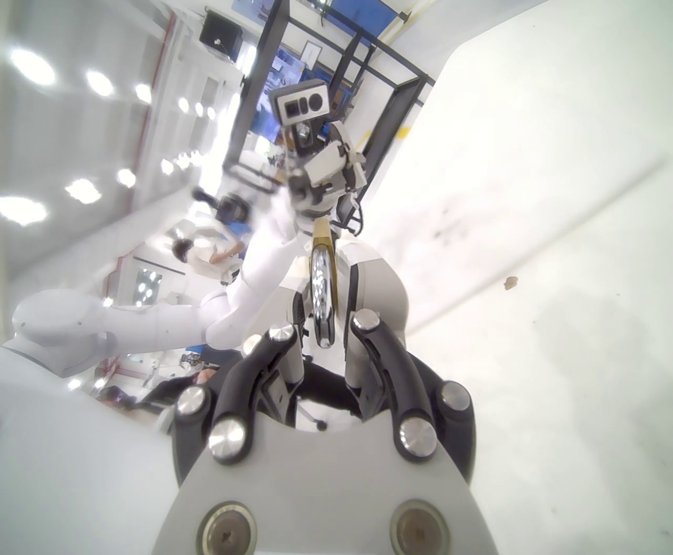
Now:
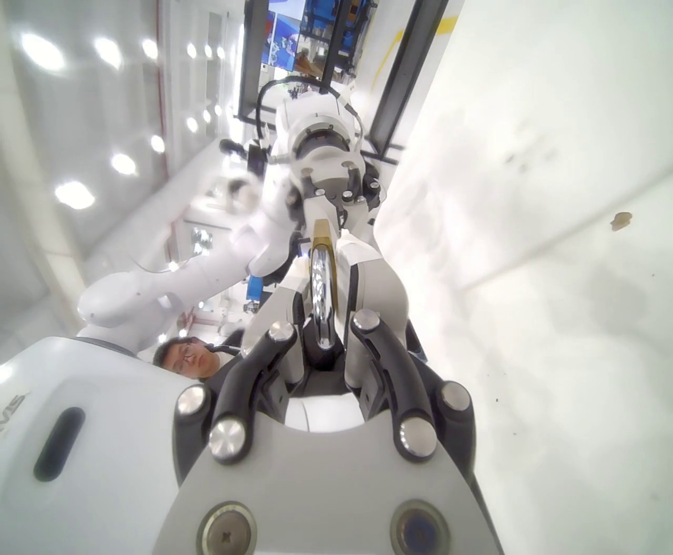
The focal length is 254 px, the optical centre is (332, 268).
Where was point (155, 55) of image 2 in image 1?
[147, 99]
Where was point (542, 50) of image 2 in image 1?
[463, 161]
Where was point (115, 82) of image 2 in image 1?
[99, 112]
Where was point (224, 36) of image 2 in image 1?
[217, 99]
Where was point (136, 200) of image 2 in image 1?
[87, 228]
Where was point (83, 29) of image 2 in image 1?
[81, 60]
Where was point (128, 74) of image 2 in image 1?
[114, 109]
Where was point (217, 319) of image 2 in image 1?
[145, 372]
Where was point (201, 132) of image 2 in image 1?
[175, 176]
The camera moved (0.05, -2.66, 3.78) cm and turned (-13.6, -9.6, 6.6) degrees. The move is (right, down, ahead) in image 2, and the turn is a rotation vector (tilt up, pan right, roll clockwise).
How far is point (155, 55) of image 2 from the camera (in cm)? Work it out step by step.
In image 1: (147, 99)
Lens distortion: too large to triangulate
Depth by eye ~ 349.8 cm
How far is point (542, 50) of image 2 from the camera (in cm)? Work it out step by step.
In image 1: (463, 161)
Lens distortion: too large to triangulate
Depth by eye ~ 23.3 cm
